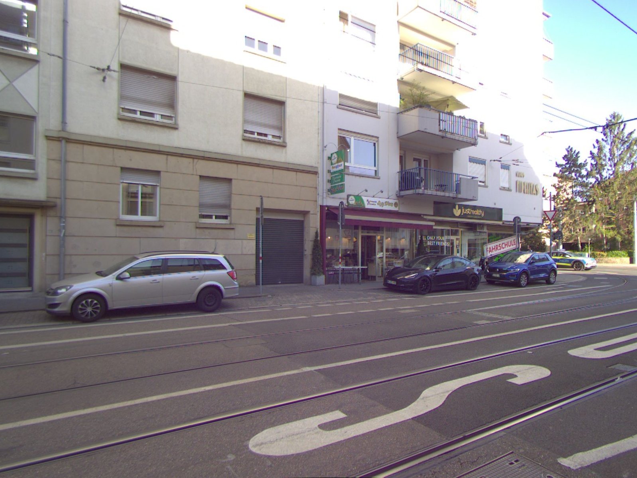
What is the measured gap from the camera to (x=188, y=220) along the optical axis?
549 inches

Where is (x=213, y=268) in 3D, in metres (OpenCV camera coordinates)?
(-2.79, 0.76, 10.56)

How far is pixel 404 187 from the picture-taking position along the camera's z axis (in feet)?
60.1

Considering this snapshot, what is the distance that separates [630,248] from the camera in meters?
50.8

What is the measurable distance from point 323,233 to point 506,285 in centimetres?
823

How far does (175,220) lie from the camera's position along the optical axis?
1372cm

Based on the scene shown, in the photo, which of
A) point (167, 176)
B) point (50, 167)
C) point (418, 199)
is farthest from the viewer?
point (418, 199)

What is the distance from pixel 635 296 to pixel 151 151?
15.9m

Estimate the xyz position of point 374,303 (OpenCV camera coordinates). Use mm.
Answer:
(1579, 1747, 10954)

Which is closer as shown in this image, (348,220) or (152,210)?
(152,210)

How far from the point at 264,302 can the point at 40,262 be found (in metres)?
6.66

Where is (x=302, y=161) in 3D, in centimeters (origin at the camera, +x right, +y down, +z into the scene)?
(-66, -312, 1636)

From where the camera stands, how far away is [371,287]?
1502 cm

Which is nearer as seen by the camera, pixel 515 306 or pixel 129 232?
pixel 515 306

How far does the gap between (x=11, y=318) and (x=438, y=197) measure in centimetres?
1783

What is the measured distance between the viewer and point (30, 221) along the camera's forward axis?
39.1 feet

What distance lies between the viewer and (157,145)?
1332 cm

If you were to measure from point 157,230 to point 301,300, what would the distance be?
218 inches

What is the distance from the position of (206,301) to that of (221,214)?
792 centimetres

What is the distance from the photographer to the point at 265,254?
51.9 ft

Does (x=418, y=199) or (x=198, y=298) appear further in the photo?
(x=418, y=199)

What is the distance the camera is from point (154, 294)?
9.73m

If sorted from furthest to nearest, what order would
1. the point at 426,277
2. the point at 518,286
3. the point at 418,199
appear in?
1. the point at 418,199
2. the point at 518,286
3. the point at 426,277
